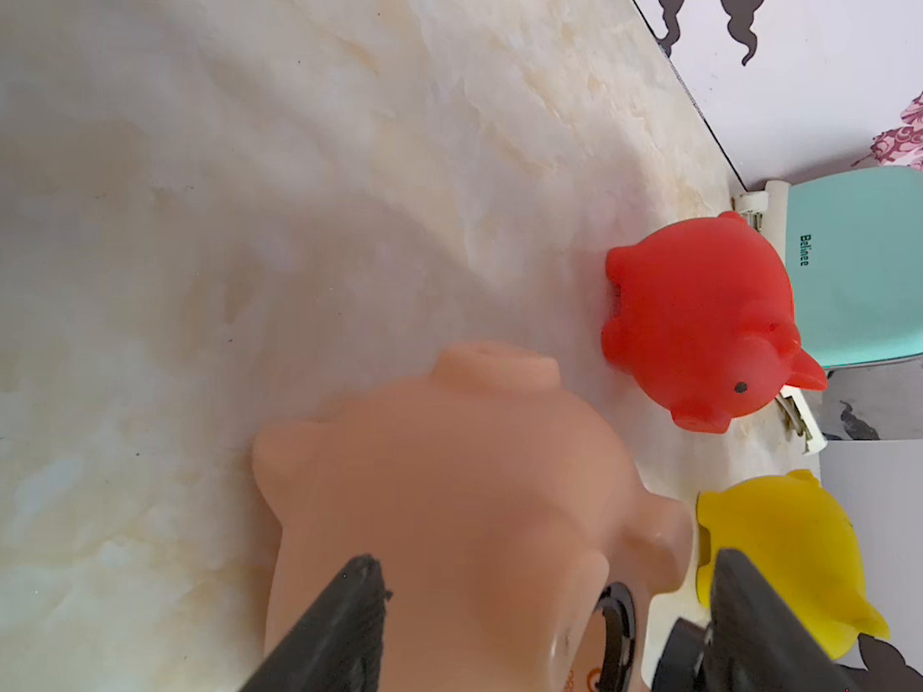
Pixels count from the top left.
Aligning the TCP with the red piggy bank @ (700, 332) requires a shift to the right.
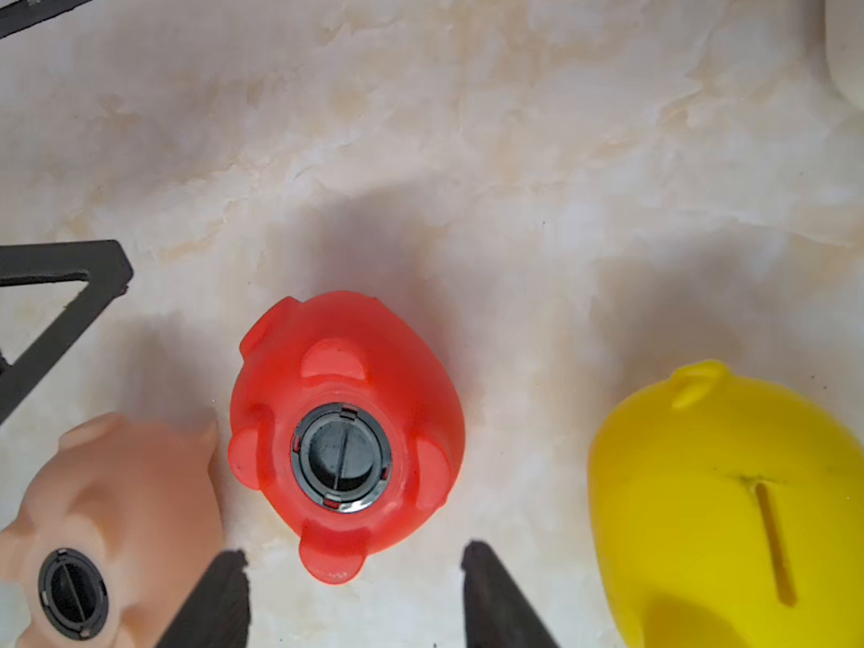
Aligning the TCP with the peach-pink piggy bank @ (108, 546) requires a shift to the left.
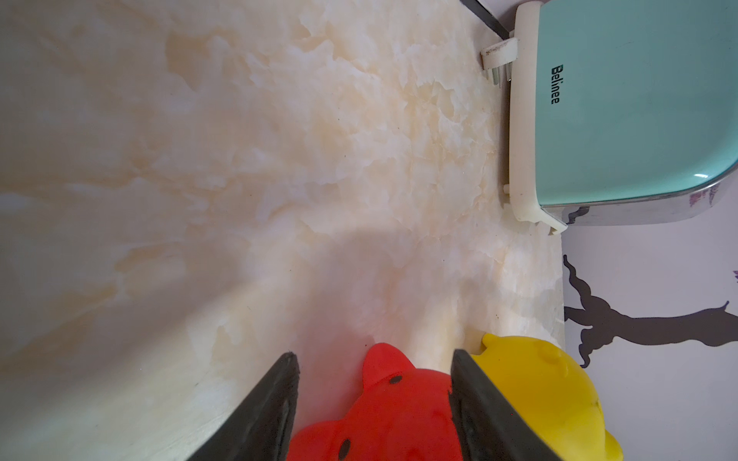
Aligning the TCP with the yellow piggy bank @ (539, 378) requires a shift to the right.
